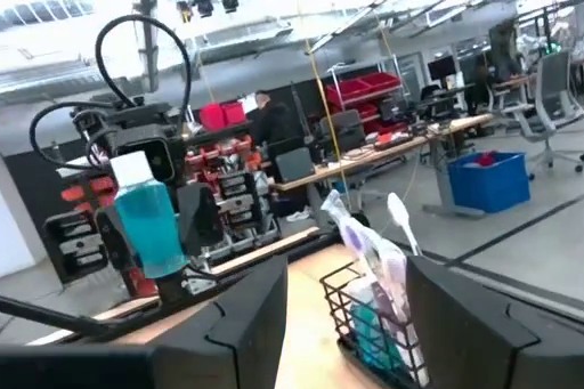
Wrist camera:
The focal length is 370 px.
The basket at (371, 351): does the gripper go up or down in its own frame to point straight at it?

down

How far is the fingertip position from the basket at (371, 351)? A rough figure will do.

roughly 0.31 meters

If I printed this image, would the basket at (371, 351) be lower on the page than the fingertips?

yes

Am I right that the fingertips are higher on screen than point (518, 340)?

yes

